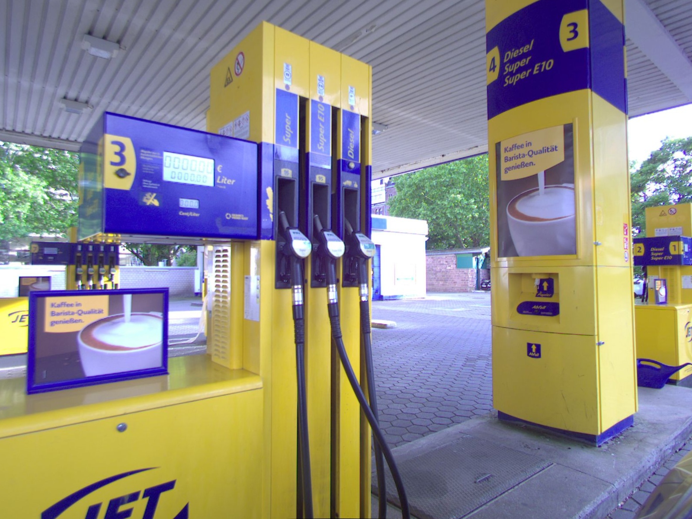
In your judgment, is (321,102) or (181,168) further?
(321,102)

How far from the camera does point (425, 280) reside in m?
25.7

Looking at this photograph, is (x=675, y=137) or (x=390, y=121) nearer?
(x=390, y=121)

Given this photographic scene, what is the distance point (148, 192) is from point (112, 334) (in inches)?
302

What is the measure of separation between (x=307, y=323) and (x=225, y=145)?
35.9 ft

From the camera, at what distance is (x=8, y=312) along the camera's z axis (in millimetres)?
6511

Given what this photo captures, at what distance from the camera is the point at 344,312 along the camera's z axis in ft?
35.1

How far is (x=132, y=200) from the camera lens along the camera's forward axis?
1362 mm

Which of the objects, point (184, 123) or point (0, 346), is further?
point (0, 346)

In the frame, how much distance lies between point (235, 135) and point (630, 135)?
3765 mm

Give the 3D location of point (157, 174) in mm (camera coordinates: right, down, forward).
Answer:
(-535, -233, 1210)

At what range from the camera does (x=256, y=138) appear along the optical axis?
1.40 m

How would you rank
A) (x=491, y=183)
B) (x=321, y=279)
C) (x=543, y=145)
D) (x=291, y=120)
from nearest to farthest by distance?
(x=291, y=120) < (x=543, y=145) < (x=491, y=183) < (x=321, y=279)

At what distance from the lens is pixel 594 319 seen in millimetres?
14919

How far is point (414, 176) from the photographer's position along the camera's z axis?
40.3 meters

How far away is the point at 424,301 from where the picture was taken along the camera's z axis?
22.6 meters

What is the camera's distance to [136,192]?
4.43 ft

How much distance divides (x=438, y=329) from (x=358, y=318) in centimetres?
203

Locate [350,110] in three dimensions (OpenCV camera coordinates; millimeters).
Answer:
(18, -558, 1666)

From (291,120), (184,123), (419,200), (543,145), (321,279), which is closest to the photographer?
(184,123)

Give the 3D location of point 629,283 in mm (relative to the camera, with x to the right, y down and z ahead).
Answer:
(2415, 196, 3685)

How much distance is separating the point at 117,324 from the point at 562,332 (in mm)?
10200

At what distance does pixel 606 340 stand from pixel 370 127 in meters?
9.87
